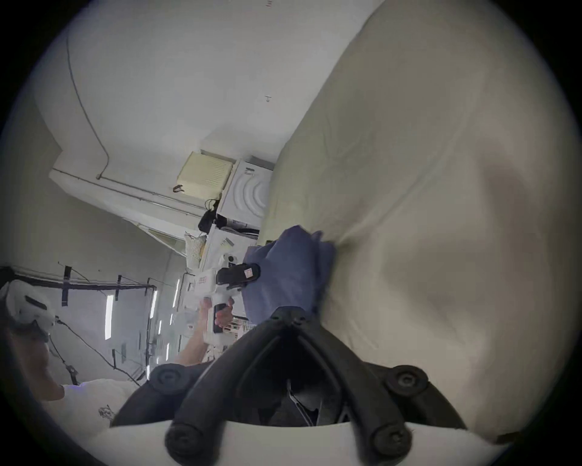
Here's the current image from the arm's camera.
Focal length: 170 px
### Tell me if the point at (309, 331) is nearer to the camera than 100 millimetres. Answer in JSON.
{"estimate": true}

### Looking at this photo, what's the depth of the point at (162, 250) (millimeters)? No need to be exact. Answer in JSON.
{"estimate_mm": 4642}

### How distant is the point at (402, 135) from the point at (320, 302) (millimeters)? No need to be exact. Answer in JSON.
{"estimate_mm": 254}

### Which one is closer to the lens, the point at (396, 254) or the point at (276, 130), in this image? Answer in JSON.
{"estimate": "point at (396, 254)"}

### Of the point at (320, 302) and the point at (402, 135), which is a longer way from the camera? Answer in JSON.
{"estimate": "point at (320, 302)"}

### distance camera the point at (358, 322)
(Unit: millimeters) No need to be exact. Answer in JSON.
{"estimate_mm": 164}

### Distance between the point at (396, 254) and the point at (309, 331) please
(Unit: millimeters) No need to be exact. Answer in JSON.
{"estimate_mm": 115}

